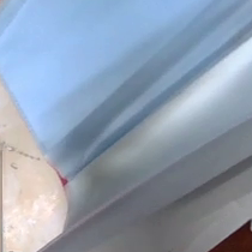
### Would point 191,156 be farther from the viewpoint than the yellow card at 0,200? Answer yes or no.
No.

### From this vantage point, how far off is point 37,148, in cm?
Approx. 21.9cm.

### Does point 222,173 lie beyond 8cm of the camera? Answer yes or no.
Yes.

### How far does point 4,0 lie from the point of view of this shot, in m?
Approx. 0.209m.

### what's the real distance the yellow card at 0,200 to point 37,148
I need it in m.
Approx. 0.036m.

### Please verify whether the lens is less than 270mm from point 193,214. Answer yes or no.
Yes.

